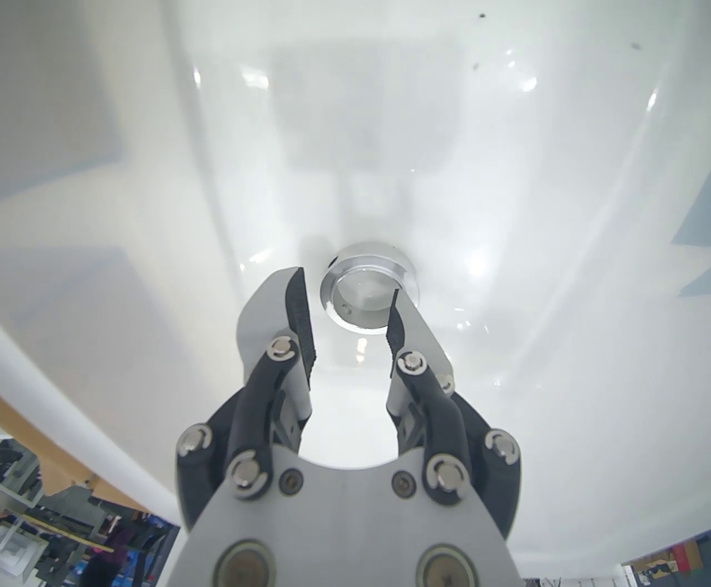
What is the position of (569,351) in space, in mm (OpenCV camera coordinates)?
(134, 32, 155)

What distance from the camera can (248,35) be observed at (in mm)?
88

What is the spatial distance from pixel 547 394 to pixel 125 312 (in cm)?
28.1

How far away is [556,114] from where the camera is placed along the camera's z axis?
0.293 ft

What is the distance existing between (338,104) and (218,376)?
0.207m

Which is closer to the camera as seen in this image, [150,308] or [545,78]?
[545,78]

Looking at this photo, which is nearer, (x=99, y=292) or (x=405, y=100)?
(x=405, y=100)

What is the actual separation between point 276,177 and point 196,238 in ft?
0.191

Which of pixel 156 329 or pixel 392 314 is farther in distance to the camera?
pixel 156 329

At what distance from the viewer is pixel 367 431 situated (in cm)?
23.7

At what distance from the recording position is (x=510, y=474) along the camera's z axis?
64mm

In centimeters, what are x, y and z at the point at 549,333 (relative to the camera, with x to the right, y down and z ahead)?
(11.6, 2.1, 14.8)

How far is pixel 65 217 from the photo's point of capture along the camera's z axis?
0.137 m

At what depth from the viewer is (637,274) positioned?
12.0cm

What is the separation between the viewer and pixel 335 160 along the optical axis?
0.109 meters

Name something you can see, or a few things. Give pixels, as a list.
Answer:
- clear plastic tray (499,167)
- silver metal ring (368,255)

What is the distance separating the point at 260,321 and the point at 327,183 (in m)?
0.065

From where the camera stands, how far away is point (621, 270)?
0.120 m
